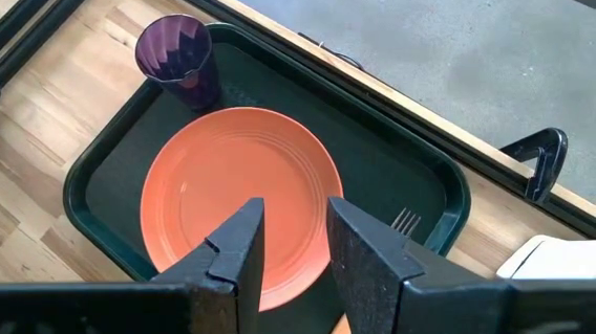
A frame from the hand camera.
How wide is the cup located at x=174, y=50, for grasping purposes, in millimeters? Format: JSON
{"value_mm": 107}
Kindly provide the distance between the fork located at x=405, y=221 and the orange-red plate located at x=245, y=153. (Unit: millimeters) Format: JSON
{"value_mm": 223}
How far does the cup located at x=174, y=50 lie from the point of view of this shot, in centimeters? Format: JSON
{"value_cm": 43.6}
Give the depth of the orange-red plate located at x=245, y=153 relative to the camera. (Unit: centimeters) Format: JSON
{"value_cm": 45.9}
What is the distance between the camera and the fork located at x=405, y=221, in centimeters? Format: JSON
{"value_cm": 42.6}
